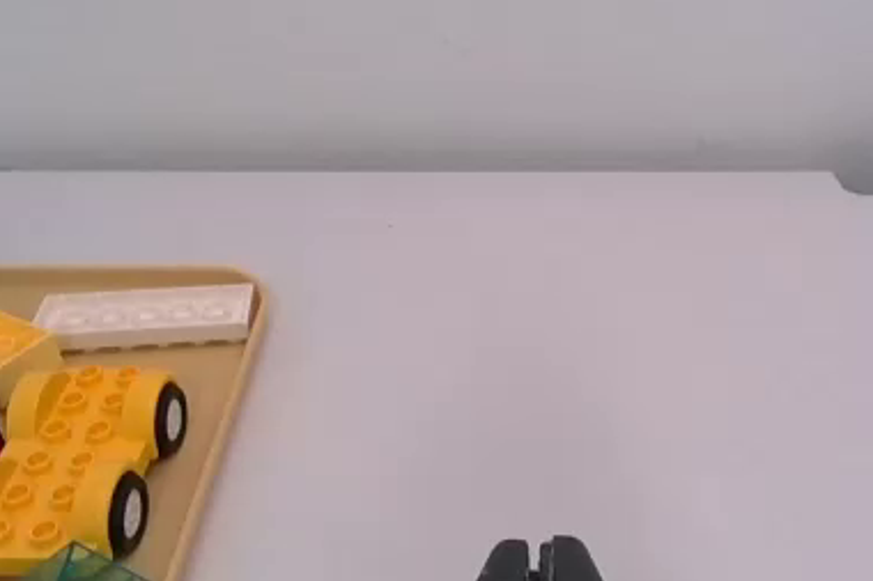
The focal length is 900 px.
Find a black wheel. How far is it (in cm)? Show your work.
Position in the image: (132, 497)
Opposite edges: (128, 471), (128, 554)
Span in the image = 554 - 471 = 83 px
Real span ≈ 2.8 cm
Distance = focal length · real span / span in the image = 900 · 2.8 / 83 = 30.4 cm
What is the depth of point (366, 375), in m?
0.403
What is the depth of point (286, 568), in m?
0.315
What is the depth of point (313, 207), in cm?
52.4
